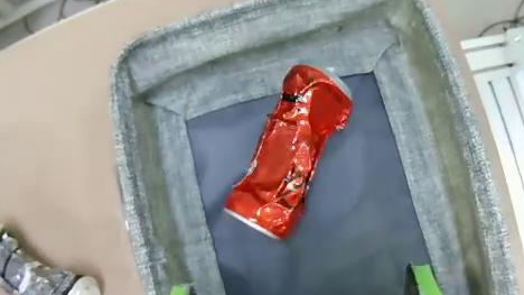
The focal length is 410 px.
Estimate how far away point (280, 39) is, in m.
0.285
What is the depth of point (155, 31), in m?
0.252
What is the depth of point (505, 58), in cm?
45.7
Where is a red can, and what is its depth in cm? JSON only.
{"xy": [290, 150], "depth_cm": 27.6}
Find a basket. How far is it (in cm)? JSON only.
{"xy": [137, 164], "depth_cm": 25.7}
